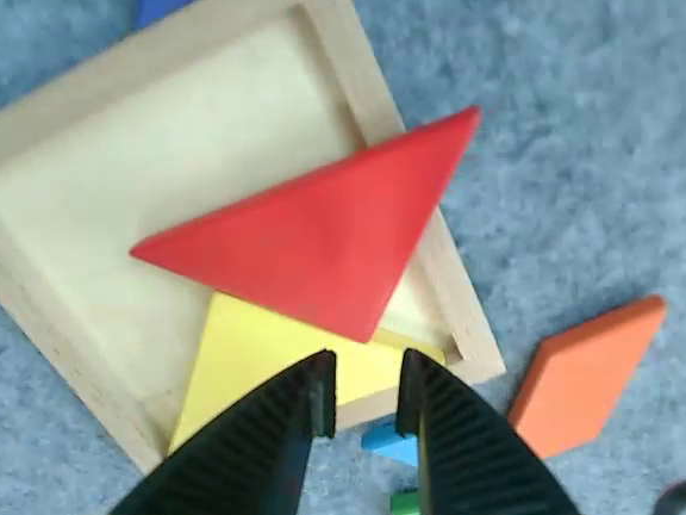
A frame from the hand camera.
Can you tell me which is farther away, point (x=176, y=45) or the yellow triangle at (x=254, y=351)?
The yellow triangle at (x=254, y=351) sits farther back.
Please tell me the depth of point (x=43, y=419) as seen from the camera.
Estimated at 18.3 centimetres.
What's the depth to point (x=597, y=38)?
Approximately 12.3 centimetres.
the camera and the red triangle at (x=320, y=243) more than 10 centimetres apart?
Yes
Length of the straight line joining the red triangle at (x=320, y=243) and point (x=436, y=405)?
roughly 5.2 centimetres
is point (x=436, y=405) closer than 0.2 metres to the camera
Yes
